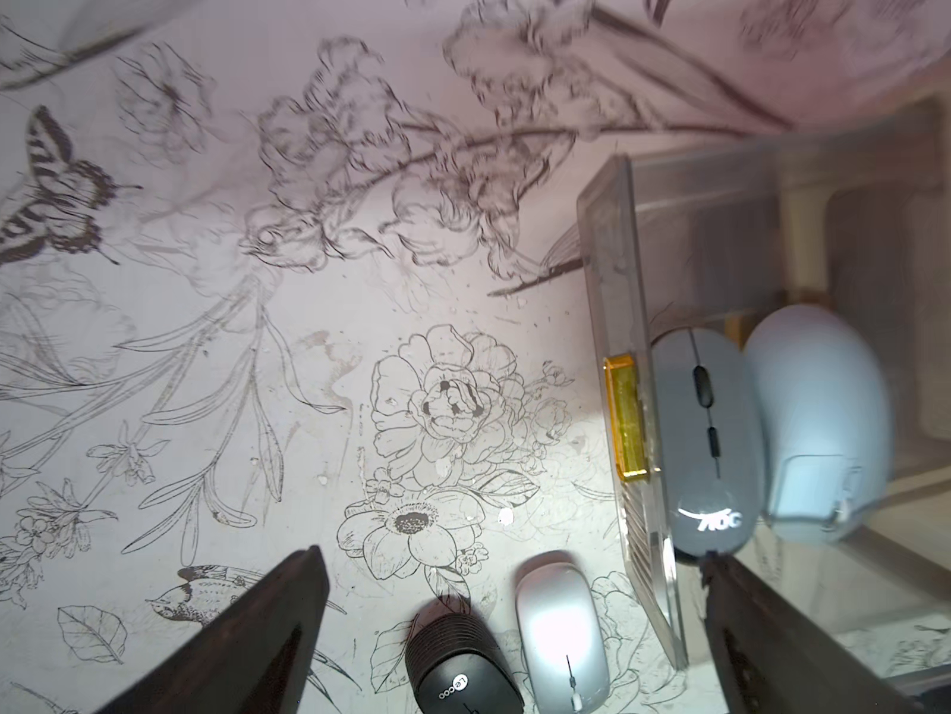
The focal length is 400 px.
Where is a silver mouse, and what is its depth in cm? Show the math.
Position in the image: (563, 645)
Edges: (523, 646), (601, 632)
Apparent size = √((601 - 523)² + (646 - 632)²) = 79 px
True size ≈ 5.6 cm
Depth = focal length × true size / apparent size = 400 × 5.6 / 79 = 28.4 cm
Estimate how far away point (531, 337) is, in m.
0.282
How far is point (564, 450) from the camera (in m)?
0.292
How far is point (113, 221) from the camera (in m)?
0.241
